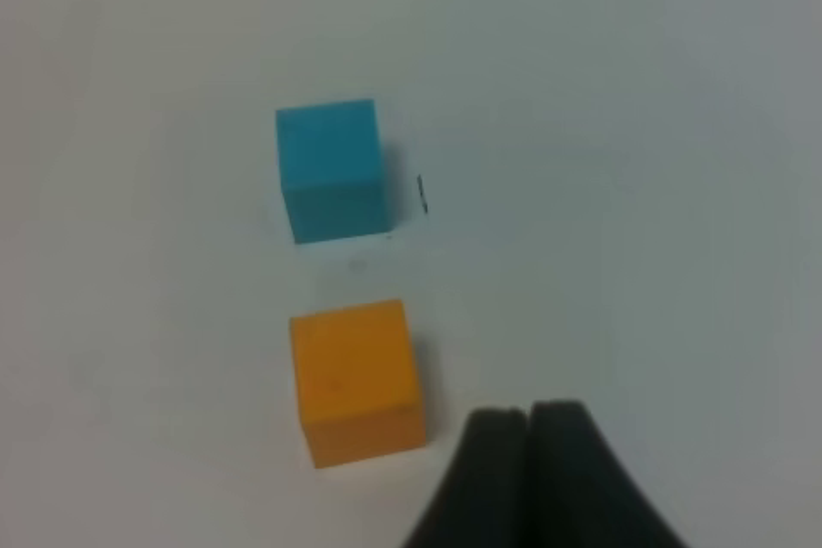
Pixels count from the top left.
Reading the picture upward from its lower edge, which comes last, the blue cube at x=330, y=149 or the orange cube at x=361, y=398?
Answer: The blue cube.
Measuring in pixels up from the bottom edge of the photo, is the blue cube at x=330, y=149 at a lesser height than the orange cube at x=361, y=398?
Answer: No.
